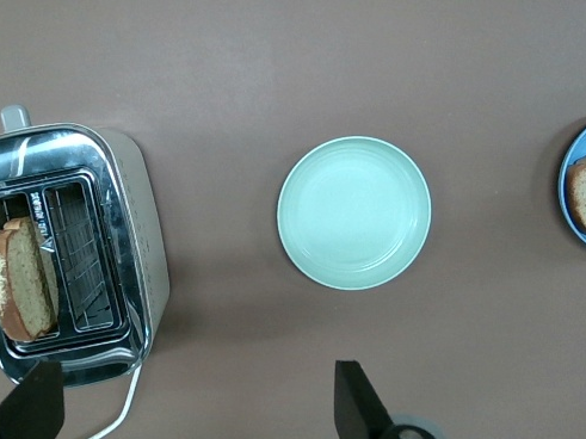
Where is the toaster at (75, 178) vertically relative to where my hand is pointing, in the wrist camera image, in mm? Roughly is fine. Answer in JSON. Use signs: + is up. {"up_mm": 56}
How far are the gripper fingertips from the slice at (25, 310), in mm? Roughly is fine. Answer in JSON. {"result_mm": 285}
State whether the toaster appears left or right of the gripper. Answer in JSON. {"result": "left"}
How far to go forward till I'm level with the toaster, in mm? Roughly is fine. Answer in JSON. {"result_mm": 260}
